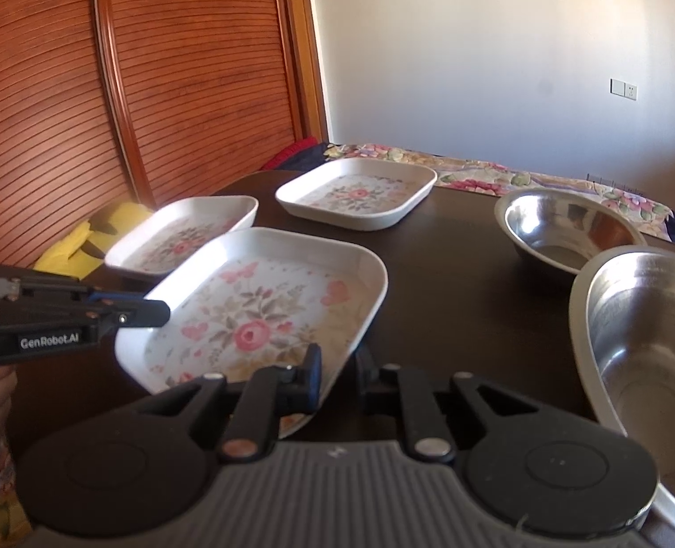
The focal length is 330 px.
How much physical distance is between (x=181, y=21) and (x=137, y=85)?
24.8 cm

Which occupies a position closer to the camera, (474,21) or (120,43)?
(120,43)

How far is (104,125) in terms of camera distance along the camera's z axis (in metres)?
0.62

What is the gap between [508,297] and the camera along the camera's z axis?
20.4cm

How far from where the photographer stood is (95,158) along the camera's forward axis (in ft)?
2.07

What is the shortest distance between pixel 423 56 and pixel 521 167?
901 mm

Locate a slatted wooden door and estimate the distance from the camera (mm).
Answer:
(114, 94), 588 mm

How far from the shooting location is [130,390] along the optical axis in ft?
0.54

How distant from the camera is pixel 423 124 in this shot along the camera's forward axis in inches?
74.50

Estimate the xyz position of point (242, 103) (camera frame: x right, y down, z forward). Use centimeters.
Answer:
(-32.0, -57.3, 96.7)

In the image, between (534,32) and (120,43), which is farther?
(534,32)

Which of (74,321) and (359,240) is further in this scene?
(359,240)

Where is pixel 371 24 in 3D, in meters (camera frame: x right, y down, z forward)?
(0.214, -1.590, 1.638)

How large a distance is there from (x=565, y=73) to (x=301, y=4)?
5.561 ft

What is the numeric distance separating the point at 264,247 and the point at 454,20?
1998mm

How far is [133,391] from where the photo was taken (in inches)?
6.36

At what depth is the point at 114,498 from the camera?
35 millimetres

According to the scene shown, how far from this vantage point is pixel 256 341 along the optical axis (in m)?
0.17
